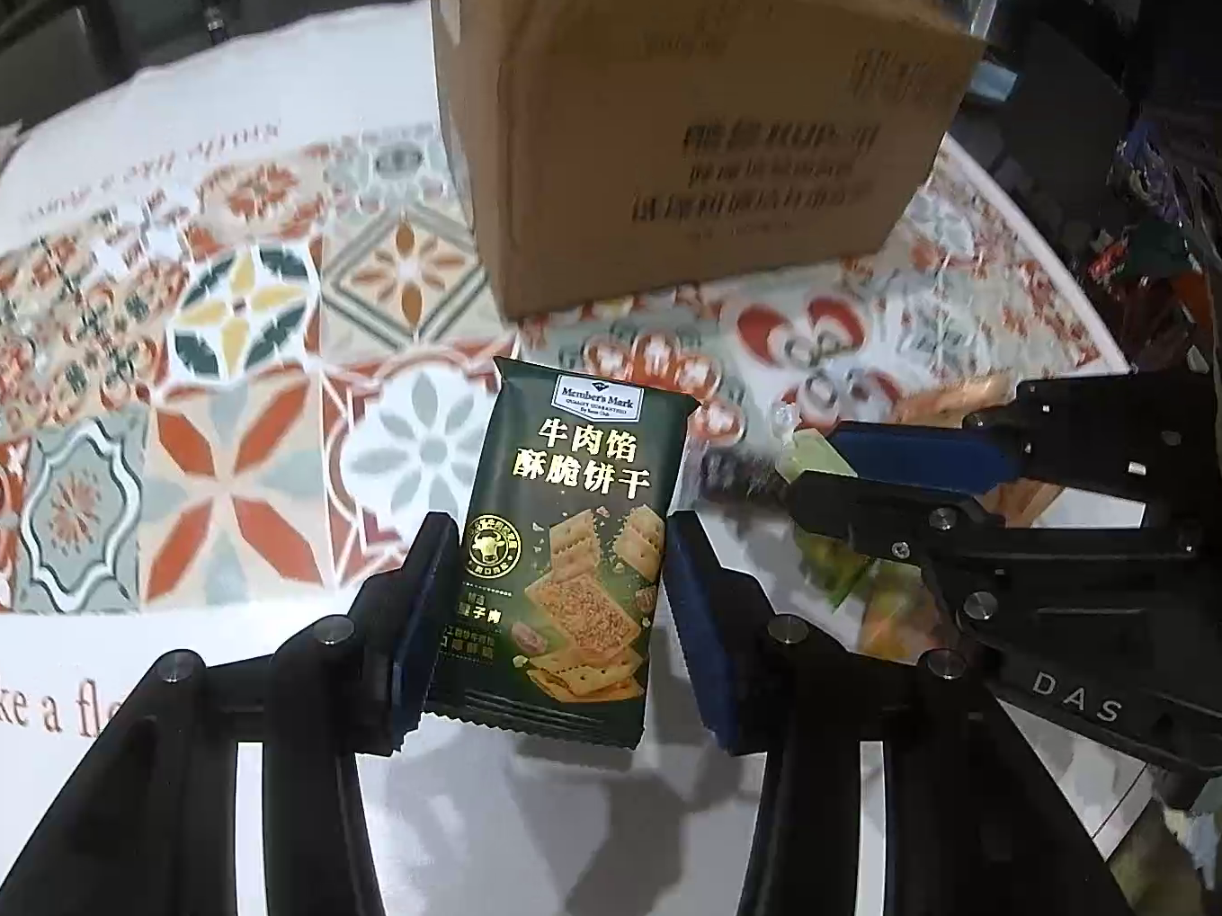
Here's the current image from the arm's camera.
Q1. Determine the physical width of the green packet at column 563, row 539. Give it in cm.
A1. 4.4 cm

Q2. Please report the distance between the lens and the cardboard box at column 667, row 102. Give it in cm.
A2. 16.3 cm

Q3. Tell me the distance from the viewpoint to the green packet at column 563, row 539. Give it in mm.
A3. 116 mm

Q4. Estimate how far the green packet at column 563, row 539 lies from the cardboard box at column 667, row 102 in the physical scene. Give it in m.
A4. 0.140 m

